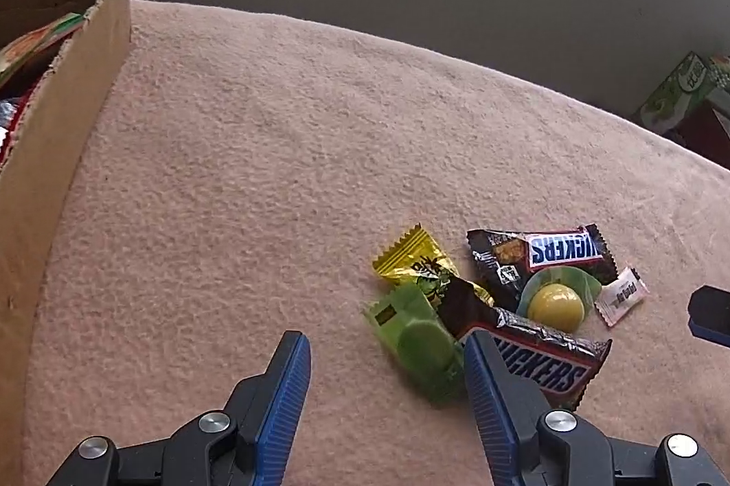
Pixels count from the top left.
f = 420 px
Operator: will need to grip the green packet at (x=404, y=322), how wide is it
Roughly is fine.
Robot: about 2 cm
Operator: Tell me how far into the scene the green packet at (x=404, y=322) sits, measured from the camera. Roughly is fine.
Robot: about 15 cm
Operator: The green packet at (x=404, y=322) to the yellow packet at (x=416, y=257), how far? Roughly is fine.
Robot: about 3 cm
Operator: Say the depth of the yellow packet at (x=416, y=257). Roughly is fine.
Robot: about 17 cm
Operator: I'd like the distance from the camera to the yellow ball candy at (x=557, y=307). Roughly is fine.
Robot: about 17 cm
